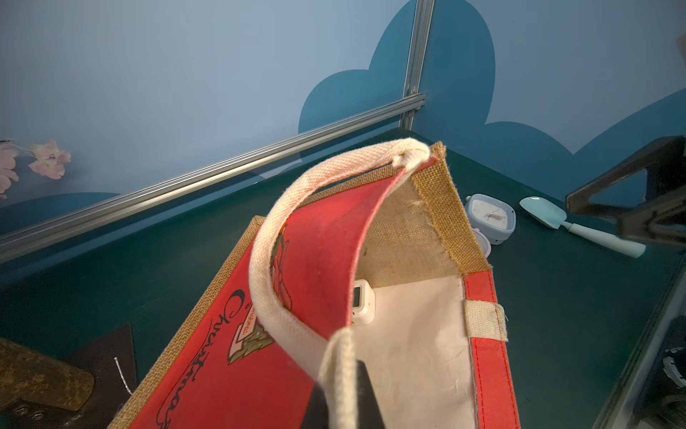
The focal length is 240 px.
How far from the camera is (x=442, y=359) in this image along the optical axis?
0.247 metres

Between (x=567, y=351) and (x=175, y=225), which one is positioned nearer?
(x=567, y=351)

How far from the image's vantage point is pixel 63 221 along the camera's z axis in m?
0.422

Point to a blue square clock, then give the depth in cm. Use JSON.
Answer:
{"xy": [489, 217], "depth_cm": 47.4}

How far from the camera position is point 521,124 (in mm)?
614

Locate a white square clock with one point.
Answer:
[361,306]

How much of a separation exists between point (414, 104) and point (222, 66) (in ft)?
1.892

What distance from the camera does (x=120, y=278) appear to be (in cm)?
43.4

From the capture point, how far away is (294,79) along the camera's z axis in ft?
1.900

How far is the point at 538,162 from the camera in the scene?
61.8 cm

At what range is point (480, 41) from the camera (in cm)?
61.0

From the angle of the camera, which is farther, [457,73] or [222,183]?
[457,73]

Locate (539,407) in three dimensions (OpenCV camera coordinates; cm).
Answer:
(25.1, 21.2, 29.9)

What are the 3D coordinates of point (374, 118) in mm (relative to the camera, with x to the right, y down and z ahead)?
(107, -307, 727)

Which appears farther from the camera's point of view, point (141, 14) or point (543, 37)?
point (543, 37)

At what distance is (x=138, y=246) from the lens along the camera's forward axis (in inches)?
19.07

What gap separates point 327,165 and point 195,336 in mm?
226

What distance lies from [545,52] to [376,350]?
2.255ft

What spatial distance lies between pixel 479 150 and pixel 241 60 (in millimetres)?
674
